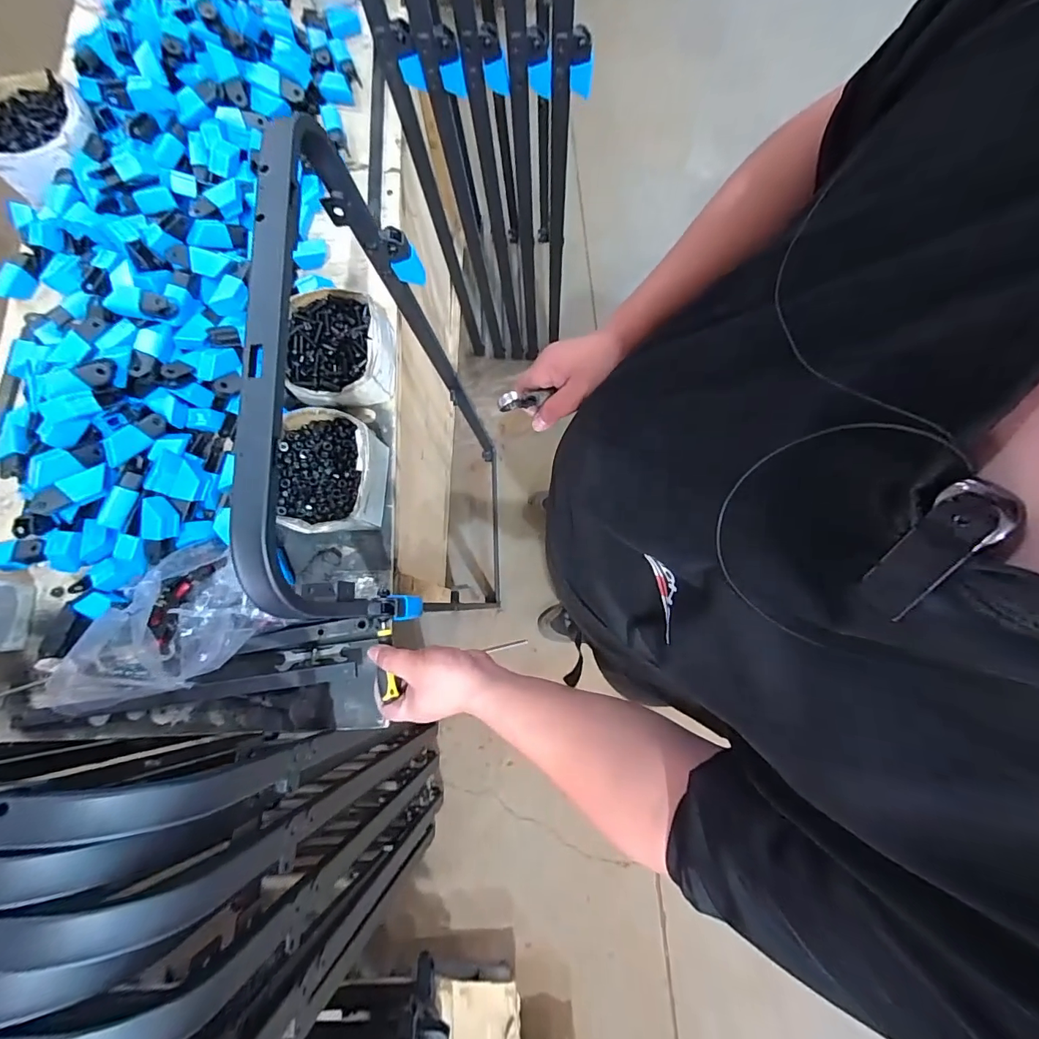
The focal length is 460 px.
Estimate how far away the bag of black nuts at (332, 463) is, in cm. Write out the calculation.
Edge pixels: (328, 409), (328, 532)
Physical size ≈ 17.0 cm
Size in pixels = 532 - 409 = 123 px
Distance = focal length × physical size / size in pixels = 460 × 17.0 / 123 = 63.6 cm
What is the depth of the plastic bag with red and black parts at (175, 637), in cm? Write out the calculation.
Edge pixels: (35, 707), (236, 576)
Physical size ≈ 30.5 cm
Size in pixels = √((236 - 35)² + (707 - 576)²) = 240 px
Distance = focal length × physical size / size in pixels = 460 × 30.5 / 240 = 58.5 cm
